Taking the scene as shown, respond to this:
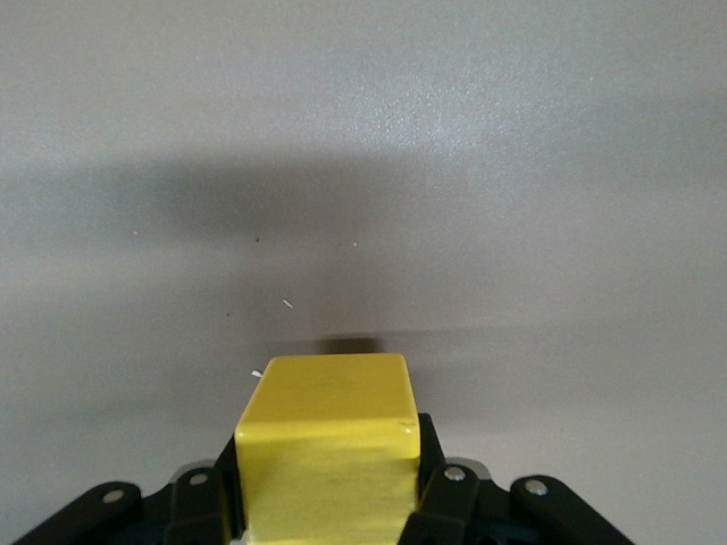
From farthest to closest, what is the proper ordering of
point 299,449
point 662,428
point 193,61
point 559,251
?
point 662,428 > point 559,251 > point 193,61 > point 299,449

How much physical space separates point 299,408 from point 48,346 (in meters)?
0.13

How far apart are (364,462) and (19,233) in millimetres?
159

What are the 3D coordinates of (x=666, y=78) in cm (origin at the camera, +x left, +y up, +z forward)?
(-11.1, 7.2, 16.1)

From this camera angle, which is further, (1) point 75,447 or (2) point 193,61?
(1) point 75,447

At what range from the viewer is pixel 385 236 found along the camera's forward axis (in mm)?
173

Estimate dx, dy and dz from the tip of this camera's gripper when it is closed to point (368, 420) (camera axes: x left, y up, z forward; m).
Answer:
(-0.011, 0.020, -0.046)

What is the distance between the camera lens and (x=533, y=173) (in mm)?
169

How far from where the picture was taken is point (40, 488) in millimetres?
198

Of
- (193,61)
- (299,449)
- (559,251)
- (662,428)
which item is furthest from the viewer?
(662,428)

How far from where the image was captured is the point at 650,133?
0.17m

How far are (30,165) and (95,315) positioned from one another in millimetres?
62

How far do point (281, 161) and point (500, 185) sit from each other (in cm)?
8.4

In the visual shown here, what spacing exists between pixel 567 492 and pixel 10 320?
210mm

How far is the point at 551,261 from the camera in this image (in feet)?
0.58

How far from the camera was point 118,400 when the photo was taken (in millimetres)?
188

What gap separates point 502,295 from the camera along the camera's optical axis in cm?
18.1

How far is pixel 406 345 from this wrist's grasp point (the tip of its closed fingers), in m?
0.05

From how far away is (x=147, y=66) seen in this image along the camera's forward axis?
0.512ft

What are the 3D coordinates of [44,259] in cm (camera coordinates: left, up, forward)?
(12.7, 0.6, 17.2)

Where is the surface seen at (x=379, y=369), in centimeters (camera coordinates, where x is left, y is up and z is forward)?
(-0.5, -3.2, 14.9)

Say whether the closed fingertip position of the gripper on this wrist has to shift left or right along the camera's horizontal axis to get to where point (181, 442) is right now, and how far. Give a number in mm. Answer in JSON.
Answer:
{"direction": "left", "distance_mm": 71}

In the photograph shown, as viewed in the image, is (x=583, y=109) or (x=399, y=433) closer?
(x=399, y=433)

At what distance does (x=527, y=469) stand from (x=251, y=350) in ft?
0.45

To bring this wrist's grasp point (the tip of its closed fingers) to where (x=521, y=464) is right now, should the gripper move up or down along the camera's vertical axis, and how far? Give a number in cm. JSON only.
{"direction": "down", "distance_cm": 2.8}

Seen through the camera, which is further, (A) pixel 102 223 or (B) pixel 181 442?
(B) pixel 181 442

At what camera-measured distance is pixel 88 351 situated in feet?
0.60
